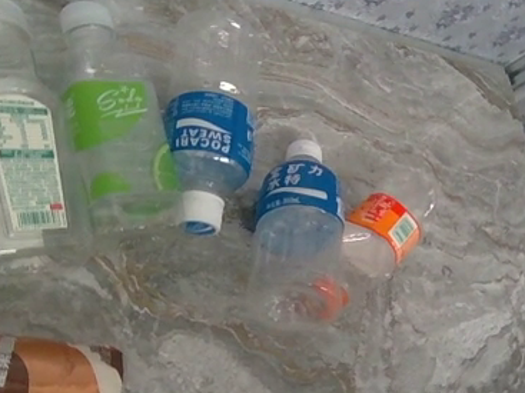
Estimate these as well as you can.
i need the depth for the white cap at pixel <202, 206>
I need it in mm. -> Depth: 366mm.
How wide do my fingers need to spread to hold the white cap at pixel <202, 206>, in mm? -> 26mm wide.
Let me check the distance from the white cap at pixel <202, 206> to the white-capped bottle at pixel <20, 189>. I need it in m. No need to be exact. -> They're about 0.11m apart.
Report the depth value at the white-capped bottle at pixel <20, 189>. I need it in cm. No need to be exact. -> The white-capped bottle at pixel <20, 189> sits about 29cm away.
